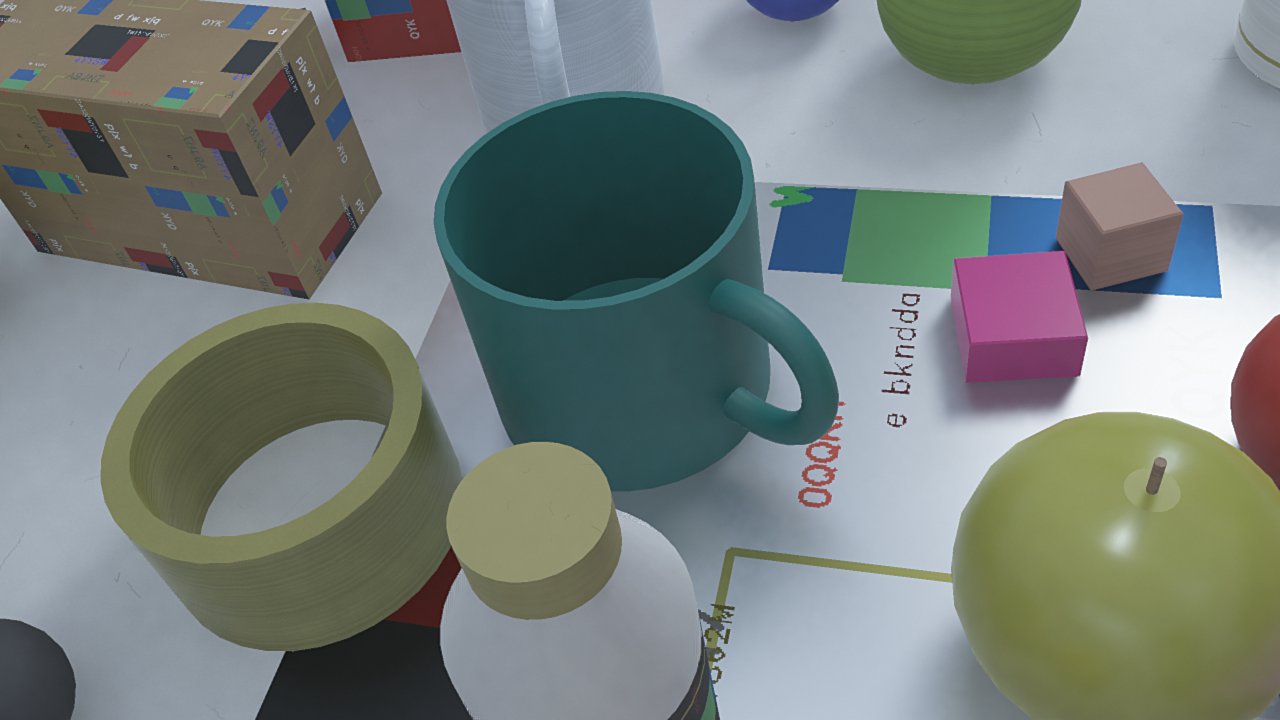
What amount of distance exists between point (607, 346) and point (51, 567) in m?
0.20

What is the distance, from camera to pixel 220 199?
414 mm

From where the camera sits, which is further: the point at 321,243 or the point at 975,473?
the point at 321,243

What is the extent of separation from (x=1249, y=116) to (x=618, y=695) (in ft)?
1.13

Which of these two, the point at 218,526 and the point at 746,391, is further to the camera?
the point at 218,526

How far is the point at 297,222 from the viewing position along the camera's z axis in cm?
42.8

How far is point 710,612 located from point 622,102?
15.2 cm

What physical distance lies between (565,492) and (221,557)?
0.14m

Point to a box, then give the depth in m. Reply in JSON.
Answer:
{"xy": [180, 140], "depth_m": 0.396}

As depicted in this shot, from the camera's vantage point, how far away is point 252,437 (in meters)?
0.40

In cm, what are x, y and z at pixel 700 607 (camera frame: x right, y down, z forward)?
(1.7, 6.9, 33.9)

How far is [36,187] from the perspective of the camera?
1.467 feet

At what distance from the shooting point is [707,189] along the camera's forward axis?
374 millimetres

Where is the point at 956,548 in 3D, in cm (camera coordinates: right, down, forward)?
(7.6, 4.5, 29.1)

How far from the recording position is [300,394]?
1.286ft

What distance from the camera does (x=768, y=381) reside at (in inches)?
15.12

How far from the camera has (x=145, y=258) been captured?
45.9 centimetres

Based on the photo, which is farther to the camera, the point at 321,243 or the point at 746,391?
the point at 321,243
